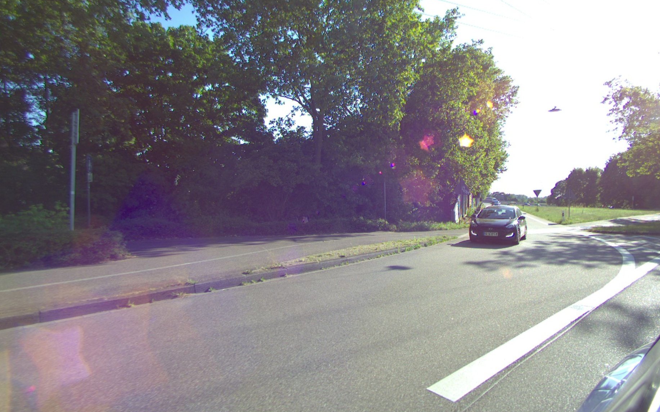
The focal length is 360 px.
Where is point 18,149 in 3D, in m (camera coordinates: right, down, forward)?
(-16.00, -2.83, 18.31)

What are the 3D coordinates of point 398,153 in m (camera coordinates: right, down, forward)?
(4.48, -3.33, 23.45)

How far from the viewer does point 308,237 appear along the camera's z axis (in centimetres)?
1426

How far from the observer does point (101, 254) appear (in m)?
8.12

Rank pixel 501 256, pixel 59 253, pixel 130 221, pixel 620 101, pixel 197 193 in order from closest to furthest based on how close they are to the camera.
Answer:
pixel 59 253 → pixel 501 256 → pixel 130 221 → pixel 197 193 → pixel 620 101

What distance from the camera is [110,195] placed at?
14.9 m

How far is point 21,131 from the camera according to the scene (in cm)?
1914

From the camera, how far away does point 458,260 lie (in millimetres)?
9342

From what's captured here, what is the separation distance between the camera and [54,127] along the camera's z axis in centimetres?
1794

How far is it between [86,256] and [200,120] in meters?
10.7

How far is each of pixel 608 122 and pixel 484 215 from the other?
1035 inches

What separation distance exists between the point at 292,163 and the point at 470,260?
9736 mm

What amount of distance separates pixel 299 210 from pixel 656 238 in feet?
50.2

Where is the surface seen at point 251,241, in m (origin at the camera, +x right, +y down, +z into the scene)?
(-2.72, 1.17, 12.45)

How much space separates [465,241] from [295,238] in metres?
6.61

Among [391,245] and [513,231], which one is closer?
[391,245]

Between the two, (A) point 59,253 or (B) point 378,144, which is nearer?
(A) point 59,253

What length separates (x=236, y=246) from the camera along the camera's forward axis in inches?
421

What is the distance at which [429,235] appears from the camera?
633 inches

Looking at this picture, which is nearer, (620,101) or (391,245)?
(391,245)

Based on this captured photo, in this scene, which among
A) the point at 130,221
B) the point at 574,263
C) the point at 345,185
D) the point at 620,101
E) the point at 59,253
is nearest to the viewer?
the point at 59,253

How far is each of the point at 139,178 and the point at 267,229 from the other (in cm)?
543

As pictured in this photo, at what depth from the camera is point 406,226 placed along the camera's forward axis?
64.4 ft
